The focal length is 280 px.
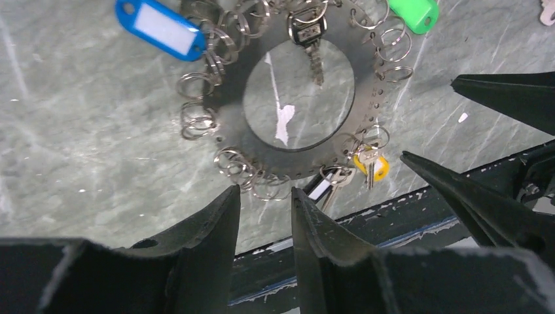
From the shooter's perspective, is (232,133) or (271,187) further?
(271,187)

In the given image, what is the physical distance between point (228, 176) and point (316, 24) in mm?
127

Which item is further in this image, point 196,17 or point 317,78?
point 317,78

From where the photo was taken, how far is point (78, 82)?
0.162 meters

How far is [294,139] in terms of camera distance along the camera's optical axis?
223 mm

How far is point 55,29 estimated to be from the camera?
0.147m

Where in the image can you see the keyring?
(230, 125)

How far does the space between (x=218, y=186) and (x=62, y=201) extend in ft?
0.355

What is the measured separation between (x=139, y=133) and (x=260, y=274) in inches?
7.45

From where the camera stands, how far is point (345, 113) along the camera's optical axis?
224 millimetres

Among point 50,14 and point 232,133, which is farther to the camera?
point 232,133

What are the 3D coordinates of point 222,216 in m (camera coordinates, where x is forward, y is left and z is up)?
(0.100, 0.019, -0.020)

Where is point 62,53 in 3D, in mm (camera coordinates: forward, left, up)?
(153, 117, 58)

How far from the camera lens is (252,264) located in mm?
284

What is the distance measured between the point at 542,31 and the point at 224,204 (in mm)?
303

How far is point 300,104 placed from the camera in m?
0.209

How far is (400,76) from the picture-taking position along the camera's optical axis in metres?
0.221

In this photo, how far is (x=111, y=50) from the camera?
0.520 ft
